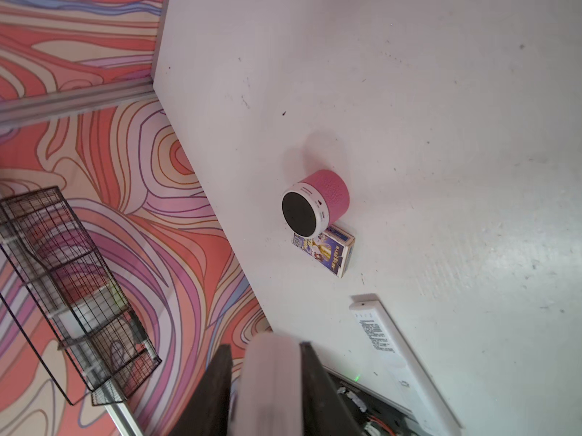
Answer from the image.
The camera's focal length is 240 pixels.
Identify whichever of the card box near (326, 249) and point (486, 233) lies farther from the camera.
The card box near (326, 249)
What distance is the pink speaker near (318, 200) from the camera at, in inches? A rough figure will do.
10 in
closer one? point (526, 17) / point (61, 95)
Point (526, 17)
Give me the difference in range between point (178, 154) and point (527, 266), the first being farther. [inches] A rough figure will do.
17 in
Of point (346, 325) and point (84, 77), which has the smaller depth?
Point (346, 325)
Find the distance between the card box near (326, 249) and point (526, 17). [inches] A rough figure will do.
10 in
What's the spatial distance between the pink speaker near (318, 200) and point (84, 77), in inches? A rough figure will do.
23 in
